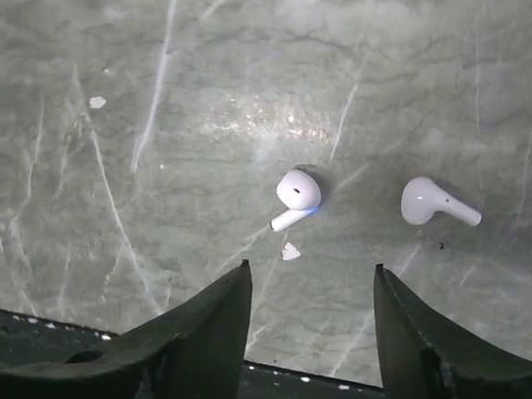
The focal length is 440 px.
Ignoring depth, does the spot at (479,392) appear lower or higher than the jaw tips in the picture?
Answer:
lower
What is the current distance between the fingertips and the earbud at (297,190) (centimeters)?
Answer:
4
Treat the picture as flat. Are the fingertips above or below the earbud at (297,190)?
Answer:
below
